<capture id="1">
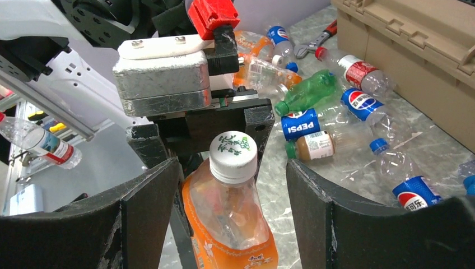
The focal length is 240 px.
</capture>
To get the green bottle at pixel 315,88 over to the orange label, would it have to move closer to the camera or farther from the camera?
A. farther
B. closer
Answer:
B. closer
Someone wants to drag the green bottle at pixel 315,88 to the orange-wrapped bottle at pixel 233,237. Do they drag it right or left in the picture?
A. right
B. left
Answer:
B. left
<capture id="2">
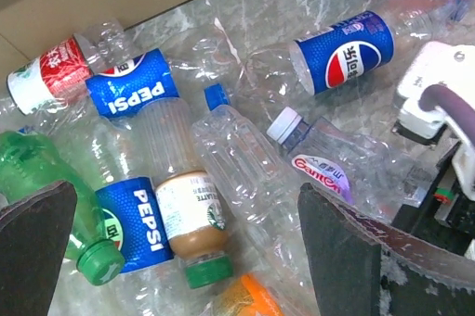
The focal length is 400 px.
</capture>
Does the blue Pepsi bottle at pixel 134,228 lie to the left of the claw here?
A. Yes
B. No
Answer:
A. Yes
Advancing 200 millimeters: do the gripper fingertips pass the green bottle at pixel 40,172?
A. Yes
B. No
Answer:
A. Yes
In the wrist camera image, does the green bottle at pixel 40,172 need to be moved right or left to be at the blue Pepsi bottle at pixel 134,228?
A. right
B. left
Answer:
A. right
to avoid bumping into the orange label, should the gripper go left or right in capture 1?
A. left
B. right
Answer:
B. right
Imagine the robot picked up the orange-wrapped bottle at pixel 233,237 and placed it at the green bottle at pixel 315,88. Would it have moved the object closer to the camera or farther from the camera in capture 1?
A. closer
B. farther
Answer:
B. farther
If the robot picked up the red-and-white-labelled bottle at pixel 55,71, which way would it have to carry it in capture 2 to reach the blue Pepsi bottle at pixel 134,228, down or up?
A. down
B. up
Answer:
A. down
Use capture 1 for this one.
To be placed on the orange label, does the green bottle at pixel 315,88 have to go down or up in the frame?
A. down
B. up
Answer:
A. down
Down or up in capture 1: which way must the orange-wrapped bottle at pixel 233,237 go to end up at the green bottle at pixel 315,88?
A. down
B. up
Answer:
B. up
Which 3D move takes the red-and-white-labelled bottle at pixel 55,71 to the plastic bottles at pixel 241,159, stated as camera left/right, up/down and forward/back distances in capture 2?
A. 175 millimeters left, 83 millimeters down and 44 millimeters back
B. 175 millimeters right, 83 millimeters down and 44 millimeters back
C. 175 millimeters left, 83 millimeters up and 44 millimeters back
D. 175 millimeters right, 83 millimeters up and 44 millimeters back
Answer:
B. 175 millimeters right, 83 millimeters down and 44 millimeters back
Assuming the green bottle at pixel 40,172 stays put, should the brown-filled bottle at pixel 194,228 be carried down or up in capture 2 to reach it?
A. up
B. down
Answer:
A. up
